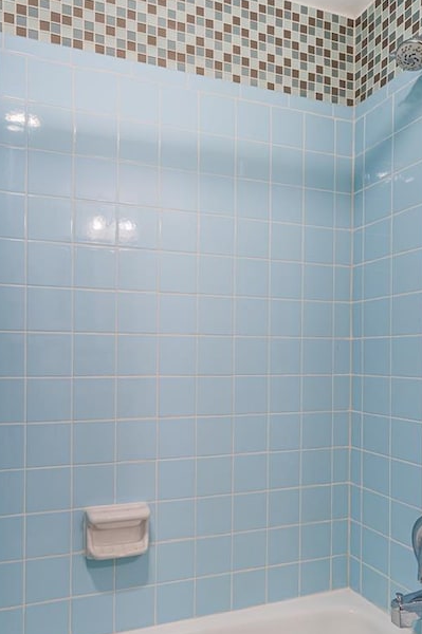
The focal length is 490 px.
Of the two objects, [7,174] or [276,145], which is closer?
[7,174]

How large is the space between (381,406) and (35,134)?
1.21m

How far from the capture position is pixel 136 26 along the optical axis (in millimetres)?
1438

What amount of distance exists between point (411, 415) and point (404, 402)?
5 centimetres

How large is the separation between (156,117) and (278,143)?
1.27ft

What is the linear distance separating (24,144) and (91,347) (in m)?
0.54

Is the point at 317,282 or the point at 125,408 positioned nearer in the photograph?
the point at 125,408

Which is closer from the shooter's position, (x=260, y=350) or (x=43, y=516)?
(x=43, y=516)

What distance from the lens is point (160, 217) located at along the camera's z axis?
1.40m

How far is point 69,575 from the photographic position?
47.5 inches

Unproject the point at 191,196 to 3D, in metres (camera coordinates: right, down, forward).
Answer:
(-0.06, -0.34, 1.45)

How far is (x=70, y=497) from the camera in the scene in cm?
122

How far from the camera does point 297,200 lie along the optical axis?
1592mm

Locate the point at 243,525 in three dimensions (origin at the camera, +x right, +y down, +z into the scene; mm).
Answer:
(99, 628, 1413)

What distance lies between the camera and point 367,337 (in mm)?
1559

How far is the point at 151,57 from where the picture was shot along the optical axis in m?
1.45

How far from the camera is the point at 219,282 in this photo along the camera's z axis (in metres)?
1.46

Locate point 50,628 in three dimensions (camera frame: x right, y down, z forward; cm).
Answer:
(-42, 82, 117)

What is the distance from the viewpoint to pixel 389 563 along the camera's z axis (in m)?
1.38

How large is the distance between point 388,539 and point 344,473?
241 mm

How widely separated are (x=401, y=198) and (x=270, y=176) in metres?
0.38
